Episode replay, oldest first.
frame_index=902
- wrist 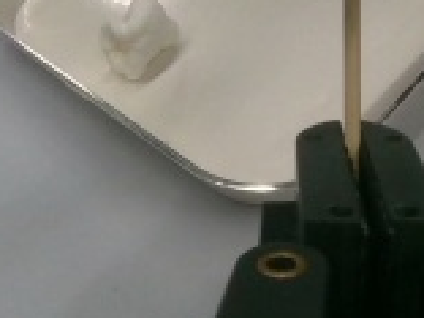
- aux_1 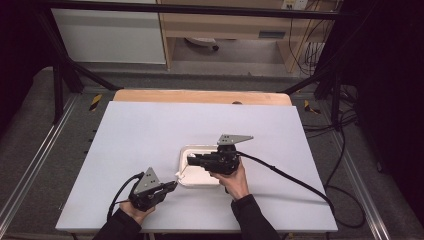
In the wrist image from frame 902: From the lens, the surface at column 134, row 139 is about 19 cm away.
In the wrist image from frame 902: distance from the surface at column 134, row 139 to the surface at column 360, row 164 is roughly 10 cm
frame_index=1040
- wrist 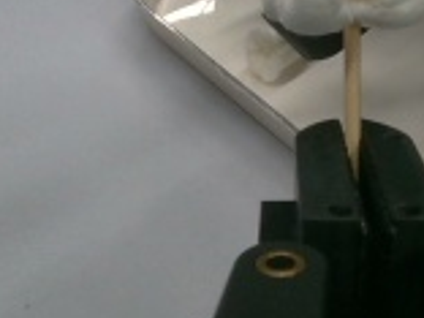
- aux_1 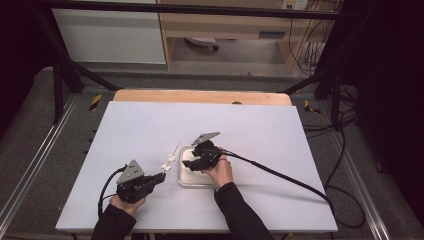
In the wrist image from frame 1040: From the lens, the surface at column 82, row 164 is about 19 cm away.
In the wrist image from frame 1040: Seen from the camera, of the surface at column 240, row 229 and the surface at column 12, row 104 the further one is the surface at column 12, row 104.
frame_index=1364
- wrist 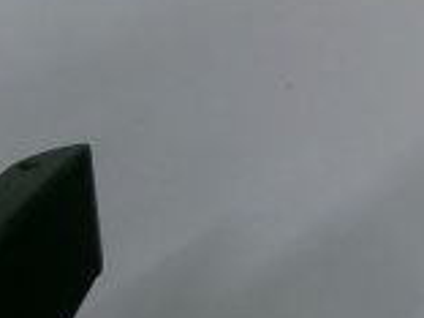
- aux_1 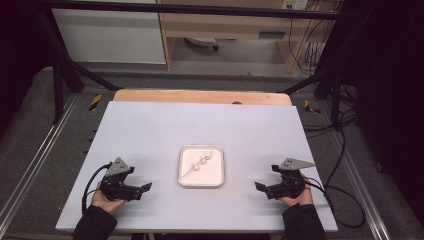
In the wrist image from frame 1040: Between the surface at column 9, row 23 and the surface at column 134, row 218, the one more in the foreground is the surface at column 134, row 218.
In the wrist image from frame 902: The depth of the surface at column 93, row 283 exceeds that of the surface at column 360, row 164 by 6 cm.
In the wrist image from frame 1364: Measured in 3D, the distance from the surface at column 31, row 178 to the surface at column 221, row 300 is 6 cm.
